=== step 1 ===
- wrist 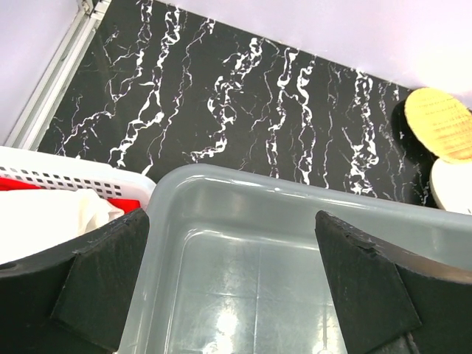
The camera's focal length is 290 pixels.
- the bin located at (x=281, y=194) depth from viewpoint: 29.7cm
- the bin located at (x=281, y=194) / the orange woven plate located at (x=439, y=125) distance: 49.1cm
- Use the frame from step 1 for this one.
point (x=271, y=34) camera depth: 56.1cm
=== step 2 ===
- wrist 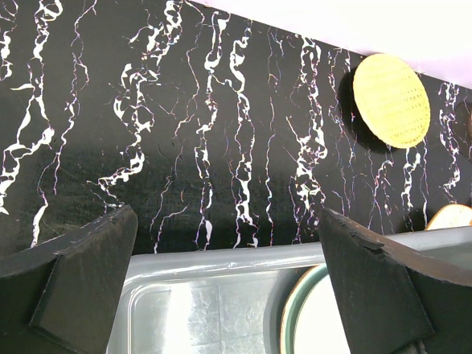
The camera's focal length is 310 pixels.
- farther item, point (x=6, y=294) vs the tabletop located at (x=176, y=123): the tabletop located at (x=176, y=123)
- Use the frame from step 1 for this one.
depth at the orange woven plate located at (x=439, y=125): 59.0cm
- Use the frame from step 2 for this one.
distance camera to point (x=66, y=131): 37.2cm
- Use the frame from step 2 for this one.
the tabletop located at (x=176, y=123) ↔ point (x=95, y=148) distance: 10.9cm
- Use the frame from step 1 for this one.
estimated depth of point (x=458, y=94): 62.0cm
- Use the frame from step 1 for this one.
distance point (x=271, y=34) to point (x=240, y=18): 6.7cm
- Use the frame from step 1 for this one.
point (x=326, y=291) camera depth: 41.8cm
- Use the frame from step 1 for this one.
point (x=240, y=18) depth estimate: 54.2cm
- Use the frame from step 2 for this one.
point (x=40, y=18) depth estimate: 38.4cm
